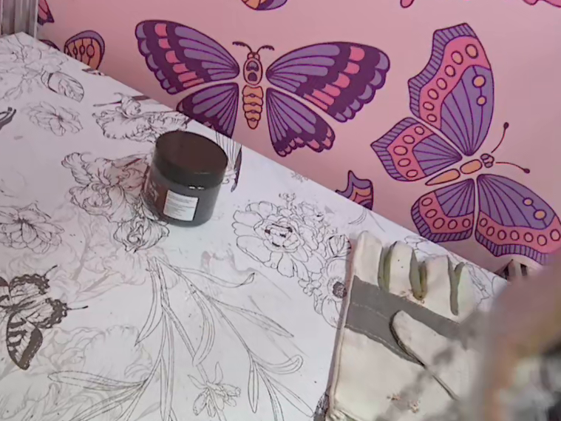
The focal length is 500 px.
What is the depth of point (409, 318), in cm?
47.5
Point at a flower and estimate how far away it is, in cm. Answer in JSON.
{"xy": [21, 226], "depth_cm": 41.7}
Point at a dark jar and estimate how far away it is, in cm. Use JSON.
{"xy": [179, 192], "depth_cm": 45.7}
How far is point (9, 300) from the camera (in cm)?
36.0
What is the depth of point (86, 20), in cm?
68.2
